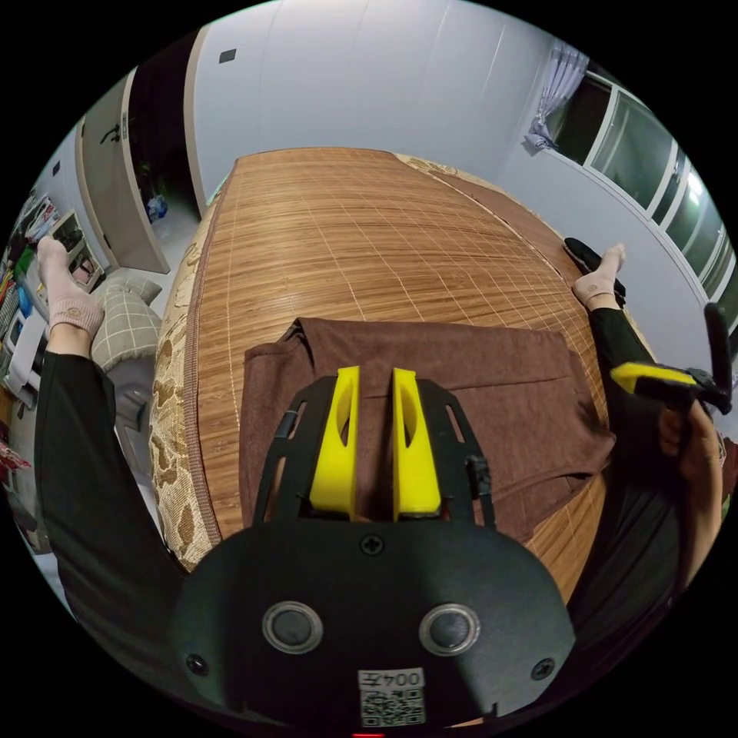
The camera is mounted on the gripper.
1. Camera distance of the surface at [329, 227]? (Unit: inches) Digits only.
13.1
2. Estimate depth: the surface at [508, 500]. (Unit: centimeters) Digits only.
16.5
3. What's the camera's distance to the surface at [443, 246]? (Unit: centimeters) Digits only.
37.5
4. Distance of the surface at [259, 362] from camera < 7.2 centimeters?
No.
